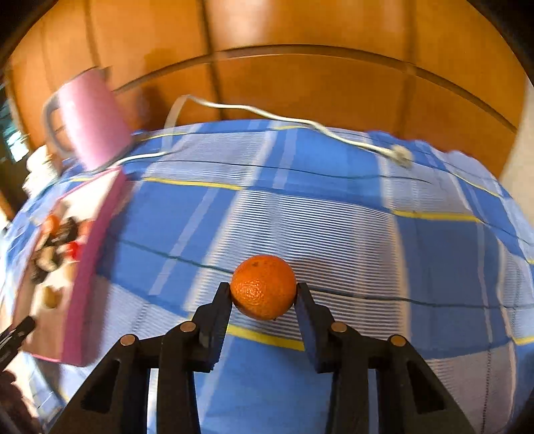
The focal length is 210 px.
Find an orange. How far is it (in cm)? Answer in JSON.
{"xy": [264, 282], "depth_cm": 10.6}
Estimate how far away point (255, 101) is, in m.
0.363
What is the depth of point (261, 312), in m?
0.105
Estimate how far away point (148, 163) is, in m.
0.308
